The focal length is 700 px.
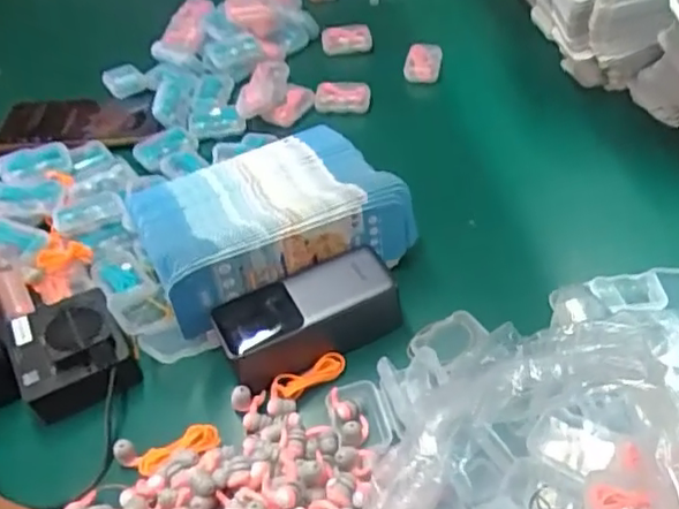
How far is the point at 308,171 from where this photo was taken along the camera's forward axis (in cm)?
58.6

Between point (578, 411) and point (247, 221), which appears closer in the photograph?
point (578, 411)

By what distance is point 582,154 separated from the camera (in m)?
0.737

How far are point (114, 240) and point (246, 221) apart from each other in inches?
5.91

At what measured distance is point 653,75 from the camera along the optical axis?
636 millimetres

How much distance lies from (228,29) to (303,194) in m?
0.356

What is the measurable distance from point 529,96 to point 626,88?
0.113m

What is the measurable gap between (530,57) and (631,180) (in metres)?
0.185

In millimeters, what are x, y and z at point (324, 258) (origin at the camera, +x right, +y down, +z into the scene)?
(-9, 3, 537)

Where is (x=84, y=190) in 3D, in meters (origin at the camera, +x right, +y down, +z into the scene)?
(-0.220, -0.055, 0.661)

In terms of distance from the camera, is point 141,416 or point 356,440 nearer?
point 356,440

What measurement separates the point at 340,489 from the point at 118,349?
0.680ft

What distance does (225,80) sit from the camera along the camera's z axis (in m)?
0.787

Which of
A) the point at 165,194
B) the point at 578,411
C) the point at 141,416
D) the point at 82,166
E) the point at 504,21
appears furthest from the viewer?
the point at 504,21

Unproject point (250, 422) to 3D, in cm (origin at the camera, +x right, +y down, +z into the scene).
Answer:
(-5.9, 11.7, 49.4)

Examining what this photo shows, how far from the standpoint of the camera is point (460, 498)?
419 mm

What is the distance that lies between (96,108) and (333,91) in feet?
0.840

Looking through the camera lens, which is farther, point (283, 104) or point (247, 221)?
point (283, 104)

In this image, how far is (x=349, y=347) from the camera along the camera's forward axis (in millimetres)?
524

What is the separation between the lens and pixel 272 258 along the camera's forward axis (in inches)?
20.48

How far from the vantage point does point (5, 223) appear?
647 mm

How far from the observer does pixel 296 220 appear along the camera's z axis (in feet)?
1.753

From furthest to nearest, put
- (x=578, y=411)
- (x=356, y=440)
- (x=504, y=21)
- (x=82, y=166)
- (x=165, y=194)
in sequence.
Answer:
(x=504, y=21) → (x=82, y=166) → (x=165, y=194) → (x=356, y=440) → (x=578, y=411)
